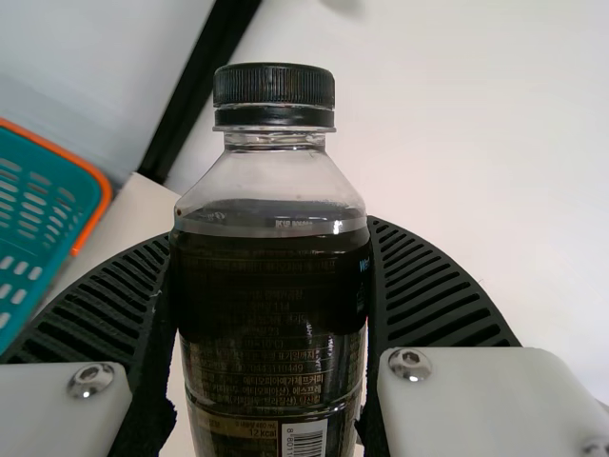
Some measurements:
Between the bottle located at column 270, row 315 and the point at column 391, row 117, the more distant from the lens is the point at column 391, row 117.
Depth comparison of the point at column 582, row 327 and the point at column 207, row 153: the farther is the point at column 582, row 327.
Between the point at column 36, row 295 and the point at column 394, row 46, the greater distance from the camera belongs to the point at column 394, row 46.
